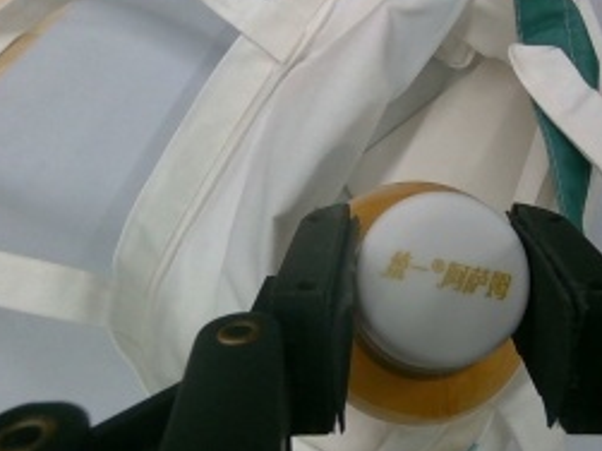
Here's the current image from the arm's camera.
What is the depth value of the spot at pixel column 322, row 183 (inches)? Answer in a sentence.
From the lens, the spot at pixel column 322, row 183 is about 9.5 inches away.

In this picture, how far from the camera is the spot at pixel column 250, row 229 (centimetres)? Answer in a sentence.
The distance between the lens and the spot at pixel column 250, row 229 is 24.1 centimetres.

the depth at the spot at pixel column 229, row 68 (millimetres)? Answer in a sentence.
The spot at pixel column 229, row 68 appears at a camera distance of 302 millimetres.

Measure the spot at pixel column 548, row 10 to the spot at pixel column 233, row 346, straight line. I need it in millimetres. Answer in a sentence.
The Euclidean distance from the spot at pixel column 548, row 10 to the spot at pixel column 233, row 346 measures 246 millimetres.

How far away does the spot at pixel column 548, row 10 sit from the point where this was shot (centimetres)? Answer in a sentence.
The spot at pixel column 548, row 10 sits 23.9 centimetres from the camera.

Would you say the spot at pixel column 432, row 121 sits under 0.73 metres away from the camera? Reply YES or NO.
YES

